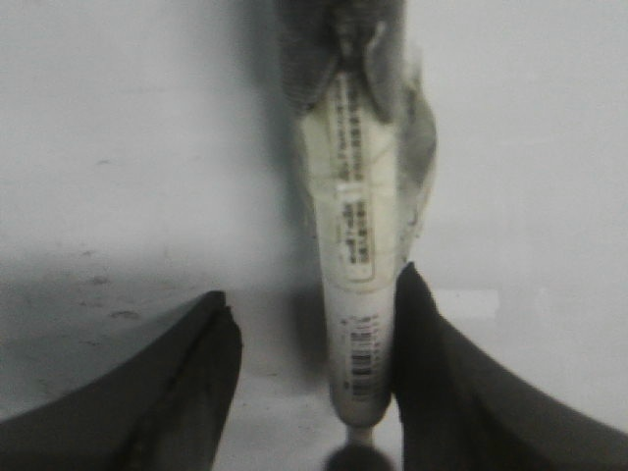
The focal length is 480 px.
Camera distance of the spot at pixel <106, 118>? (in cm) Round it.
Roughly 9 cm from the viewpoint.

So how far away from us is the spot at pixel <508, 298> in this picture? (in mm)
I'd say 124 mm.

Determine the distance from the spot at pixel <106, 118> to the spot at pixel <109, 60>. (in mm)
Approximately 11 mm.

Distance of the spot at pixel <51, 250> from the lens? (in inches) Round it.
Its depth is about 4 in.

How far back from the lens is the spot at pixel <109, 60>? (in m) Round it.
I'd say 0.09 m.

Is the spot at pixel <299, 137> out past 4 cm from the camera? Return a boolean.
True

